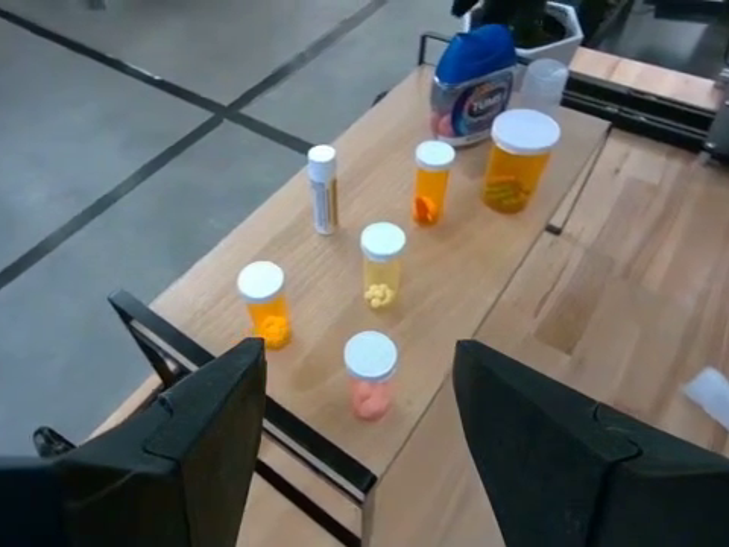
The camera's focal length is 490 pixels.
**Question:** Which has the larger depth value, pixel (0, 102) or pixel (18, 424)?
**Answer:** pixel (0, 102)

**Question:** Estimate the distance from the camera to pixel (73, 316). (in meters)
**Answer:** 1.50

**Question:** Depth reading at pixel (391, 40) (meters)?
**Answer:** 2.59

**Question:** From the camera, how far is pixel (714, 356) (meters)?
**Answer:** 0.49

